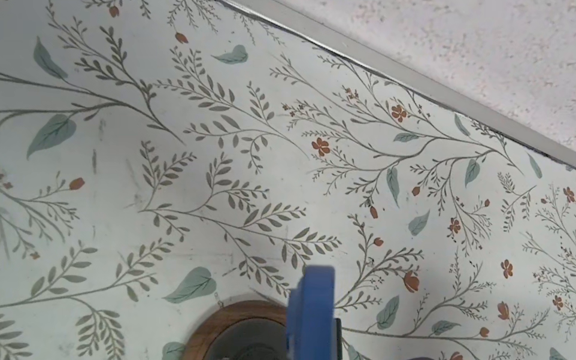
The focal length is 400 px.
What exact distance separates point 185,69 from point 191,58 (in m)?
0.010

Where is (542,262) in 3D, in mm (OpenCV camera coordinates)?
(263, 79, 381)

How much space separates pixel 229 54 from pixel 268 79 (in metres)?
0.033

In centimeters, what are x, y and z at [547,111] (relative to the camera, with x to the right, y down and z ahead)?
(30.5, -7.5, 45.5)

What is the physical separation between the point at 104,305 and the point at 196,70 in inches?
6.50

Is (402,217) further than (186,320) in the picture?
Yes

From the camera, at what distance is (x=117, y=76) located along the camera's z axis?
0.963 feet

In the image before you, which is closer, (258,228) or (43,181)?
(43,181)

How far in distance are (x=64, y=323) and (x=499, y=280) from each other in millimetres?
345

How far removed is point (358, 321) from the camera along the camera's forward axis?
29.0 cm

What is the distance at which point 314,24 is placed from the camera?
38.7 cm

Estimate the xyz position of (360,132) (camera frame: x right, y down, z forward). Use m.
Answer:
(0.063, -0.036, 0.351)

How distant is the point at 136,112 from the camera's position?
0.948 ft

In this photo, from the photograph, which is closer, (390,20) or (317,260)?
(317,260)

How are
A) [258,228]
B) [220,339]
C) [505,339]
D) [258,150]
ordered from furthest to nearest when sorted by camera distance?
[505,339] > [258,150] > [258,228] > [220,339]

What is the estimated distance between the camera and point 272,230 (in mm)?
292

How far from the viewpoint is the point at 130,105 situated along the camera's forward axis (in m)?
0.289

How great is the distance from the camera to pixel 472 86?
0.438 meters

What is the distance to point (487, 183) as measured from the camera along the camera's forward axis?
0.388 m

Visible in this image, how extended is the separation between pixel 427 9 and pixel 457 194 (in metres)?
0.159

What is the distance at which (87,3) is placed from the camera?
11.98 inches

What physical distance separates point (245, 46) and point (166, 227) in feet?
0.491

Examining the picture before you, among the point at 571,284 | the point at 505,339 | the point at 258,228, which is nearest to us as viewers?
the point at 258,228
